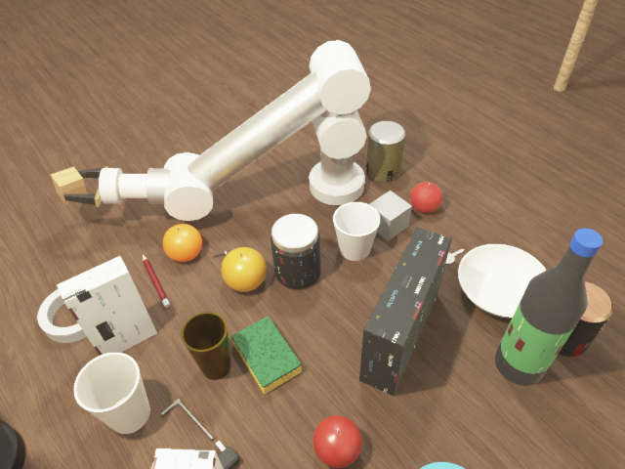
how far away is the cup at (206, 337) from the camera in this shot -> approximately 0.824 meters
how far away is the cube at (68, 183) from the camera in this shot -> approximately 0.949 meters
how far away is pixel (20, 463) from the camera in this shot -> approximately 0.739 meters
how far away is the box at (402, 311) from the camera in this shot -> approximately 0.728 meters
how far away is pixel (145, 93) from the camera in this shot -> approximately 1.371 meters
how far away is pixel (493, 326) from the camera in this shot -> approximately 0.881 meters
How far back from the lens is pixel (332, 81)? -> approximately 0.869 meters
